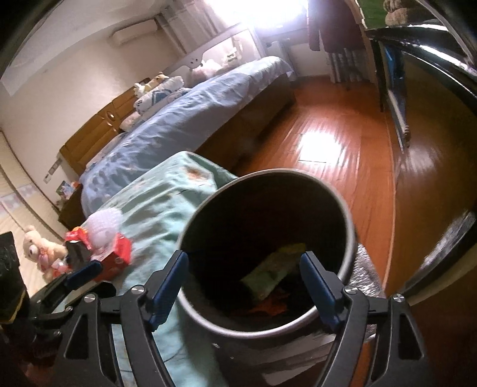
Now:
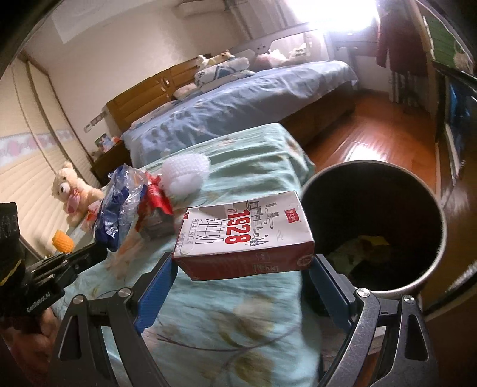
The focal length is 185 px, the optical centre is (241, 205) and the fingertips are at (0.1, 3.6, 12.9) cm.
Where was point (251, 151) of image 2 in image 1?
[152, 192]
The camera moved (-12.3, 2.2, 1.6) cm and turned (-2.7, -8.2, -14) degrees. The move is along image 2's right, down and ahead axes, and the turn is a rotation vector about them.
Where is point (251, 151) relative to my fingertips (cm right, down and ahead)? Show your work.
In image 1: (152, 192)
Lens distortion: too large to triangulate
Estimated depth ≈ 30.9 cm
Right of the camera ≈ 1.7 cm
Down from the camera ≈ -9.3 cm
From the fingertips = (right, down, depth) − fingertips = (1.7, -9.3, 30.9) − (0.1, 3.6, 12.9) = (1.6, -12.9, 18.0) cm
Would closing now pinch that exact spot? no
